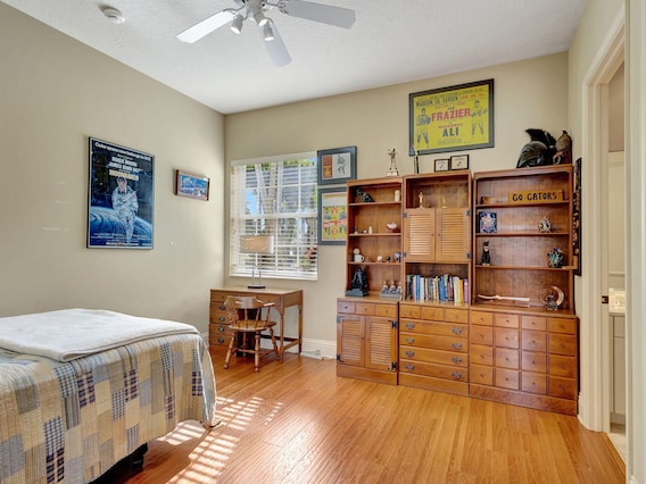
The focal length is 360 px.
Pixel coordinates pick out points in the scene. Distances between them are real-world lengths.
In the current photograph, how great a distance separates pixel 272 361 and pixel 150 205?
2.09 meters

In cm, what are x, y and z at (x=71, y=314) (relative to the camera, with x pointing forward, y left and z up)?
(247, 171, -49)

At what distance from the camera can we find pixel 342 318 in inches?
137

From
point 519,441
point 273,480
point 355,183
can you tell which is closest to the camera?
point 273,480

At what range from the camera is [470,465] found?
6.56 ft

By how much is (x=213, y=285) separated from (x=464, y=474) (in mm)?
3521

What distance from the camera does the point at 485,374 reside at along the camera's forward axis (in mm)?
2873

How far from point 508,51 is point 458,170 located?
1108mm

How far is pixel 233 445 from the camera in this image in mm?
2228

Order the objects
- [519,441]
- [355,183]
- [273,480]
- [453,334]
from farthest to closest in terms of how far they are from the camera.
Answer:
[355,183], [453,334], [519,441], [273,480]

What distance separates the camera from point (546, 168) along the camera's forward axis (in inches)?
112

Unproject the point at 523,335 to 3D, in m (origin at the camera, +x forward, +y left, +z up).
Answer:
(2.75, -1.57, -0.73)

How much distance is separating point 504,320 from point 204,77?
365 cm

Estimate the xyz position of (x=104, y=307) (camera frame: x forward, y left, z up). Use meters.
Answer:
(3.31, 1.99, -0.60)

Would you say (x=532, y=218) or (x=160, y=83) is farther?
(x=160, y=83)

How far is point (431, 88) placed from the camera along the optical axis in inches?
142

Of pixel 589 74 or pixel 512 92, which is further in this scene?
pixel 512 92

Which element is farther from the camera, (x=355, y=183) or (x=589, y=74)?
(x=355, y=183)

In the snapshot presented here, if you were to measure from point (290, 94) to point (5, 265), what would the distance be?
9.96 ft

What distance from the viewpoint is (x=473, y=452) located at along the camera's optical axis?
2.12 meters

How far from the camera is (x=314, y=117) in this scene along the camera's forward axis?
166 inches

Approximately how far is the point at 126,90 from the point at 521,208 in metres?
3.88

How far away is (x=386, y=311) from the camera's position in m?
3.27
